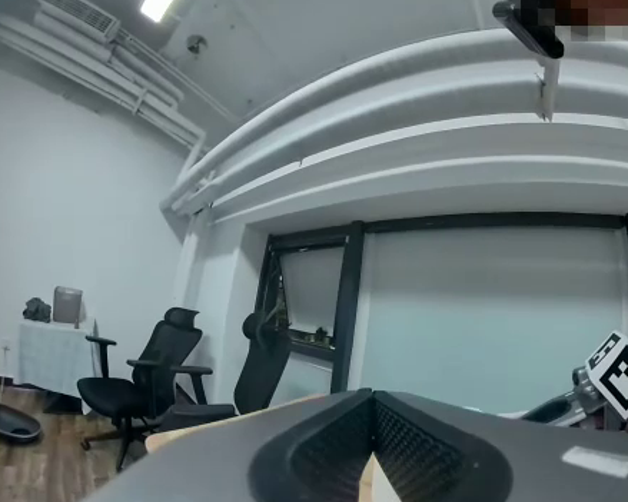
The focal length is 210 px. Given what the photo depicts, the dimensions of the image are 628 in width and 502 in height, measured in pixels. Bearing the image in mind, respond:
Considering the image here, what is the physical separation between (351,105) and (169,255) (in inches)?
94.20

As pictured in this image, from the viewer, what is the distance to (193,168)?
161.5 centimetres

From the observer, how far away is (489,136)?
2.478ft

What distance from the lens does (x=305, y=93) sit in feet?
2.888

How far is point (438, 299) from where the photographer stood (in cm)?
106.0

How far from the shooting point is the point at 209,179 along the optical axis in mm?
2432

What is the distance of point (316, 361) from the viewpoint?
1.457 m

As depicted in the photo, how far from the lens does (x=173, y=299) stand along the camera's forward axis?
206.4 centimetres

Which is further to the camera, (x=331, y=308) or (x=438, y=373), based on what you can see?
(x=331, y=308)

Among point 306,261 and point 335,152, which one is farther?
point 306,261

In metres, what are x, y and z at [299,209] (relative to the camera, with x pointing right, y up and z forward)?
(-0.099, 0.280, 1.498)

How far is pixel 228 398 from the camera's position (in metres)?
1.587

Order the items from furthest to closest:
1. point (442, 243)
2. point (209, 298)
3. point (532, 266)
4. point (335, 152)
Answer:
point (209, 298), point (335, 152), point (442, 243), point (532, 266)

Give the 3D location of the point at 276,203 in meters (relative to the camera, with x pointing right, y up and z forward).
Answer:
(-0.290, 0.366, 1.722)

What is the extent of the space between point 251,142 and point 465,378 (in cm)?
176.4

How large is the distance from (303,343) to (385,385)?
0.646m

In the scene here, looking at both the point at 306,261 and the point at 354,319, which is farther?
the point at 306,261

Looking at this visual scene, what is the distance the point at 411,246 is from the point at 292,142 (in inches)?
36.71

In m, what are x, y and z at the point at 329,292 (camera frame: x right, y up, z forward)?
(0.119, -0.328, 1.695)

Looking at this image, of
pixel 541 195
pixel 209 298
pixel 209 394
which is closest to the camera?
pixel 541 195

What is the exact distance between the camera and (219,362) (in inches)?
64.16

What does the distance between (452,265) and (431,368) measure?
0.616 m

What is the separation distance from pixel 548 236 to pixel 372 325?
1187mm
